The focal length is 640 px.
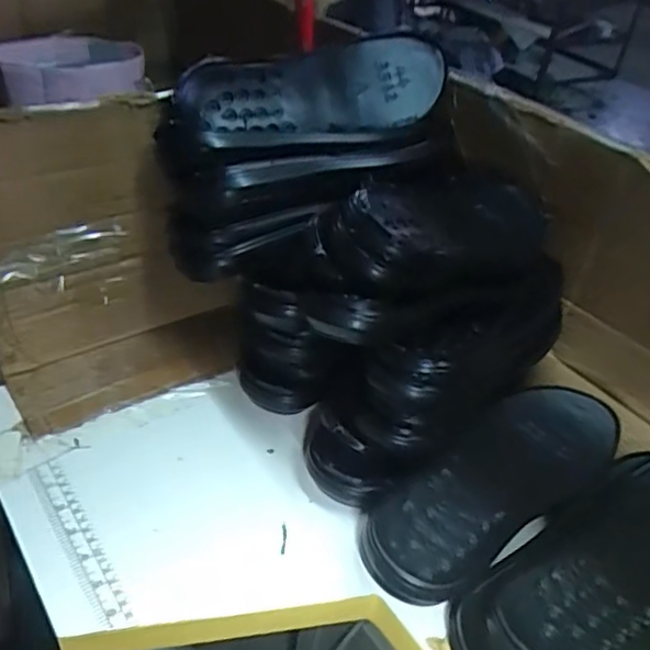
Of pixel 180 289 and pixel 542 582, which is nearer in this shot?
pixel 542 582

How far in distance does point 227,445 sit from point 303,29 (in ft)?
1.679

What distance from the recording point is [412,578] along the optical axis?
17.39 inches

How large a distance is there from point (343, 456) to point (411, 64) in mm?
416

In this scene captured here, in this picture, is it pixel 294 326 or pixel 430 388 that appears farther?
pixel 294 326

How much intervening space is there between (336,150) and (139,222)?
0.219 meters

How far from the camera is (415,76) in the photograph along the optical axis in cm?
68.0

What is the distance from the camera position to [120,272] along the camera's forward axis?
0.659m

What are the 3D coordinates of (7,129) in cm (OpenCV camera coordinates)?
(-28.1, -17.3, 56.9)

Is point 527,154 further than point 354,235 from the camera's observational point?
Yes

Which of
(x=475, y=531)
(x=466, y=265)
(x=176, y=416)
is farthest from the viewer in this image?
(x=176, y=416)

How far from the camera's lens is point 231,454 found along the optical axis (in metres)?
0.588

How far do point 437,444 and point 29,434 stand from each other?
0.359 m

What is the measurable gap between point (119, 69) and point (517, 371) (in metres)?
0.719

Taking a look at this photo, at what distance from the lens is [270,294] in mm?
534

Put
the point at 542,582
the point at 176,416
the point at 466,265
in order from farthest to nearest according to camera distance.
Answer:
the point at 176,416 > the point at 466,265 > the point at 542,582

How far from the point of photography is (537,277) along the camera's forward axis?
62.9 centimetres

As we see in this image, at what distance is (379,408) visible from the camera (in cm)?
52.1

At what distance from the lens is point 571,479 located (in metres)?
0.549

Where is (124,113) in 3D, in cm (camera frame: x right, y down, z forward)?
(-18.8, -19.8, 60.4)

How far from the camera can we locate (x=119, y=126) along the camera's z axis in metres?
0.575

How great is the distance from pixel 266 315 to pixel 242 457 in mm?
136

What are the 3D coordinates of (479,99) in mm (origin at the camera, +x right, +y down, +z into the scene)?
(160, -234, 669)
